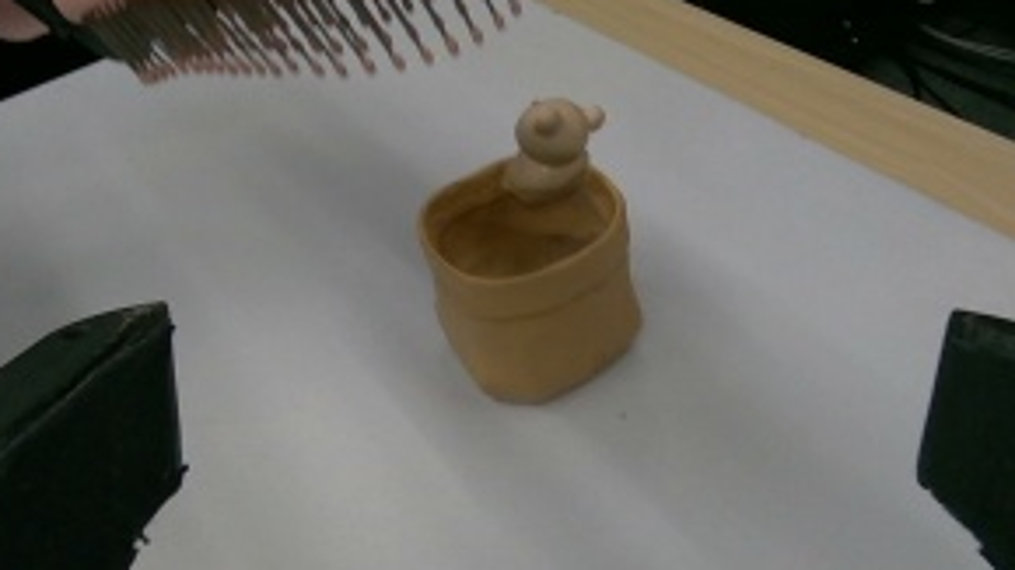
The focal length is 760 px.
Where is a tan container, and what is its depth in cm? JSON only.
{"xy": [537, 298], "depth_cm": 26.6}
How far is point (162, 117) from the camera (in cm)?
50.0
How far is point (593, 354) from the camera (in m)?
0.301
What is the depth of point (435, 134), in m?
0.450
